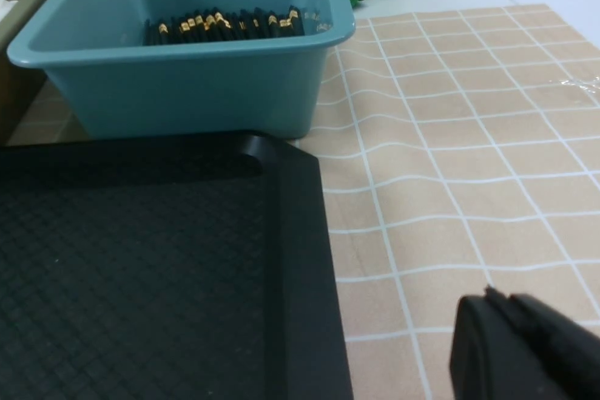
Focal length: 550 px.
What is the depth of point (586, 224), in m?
0.328
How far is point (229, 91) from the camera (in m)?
0.374
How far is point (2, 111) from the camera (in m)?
0.417
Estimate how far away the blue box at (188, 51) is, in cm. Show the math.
Real size: about 20.5 cm
Endpoints: (8, 51), (327, 51)
Size in pixels = 327 - 8 = 319 px
Depth = focal length * real size / size in pixels = 550 * 20.5 / 319 = 35.3 cm
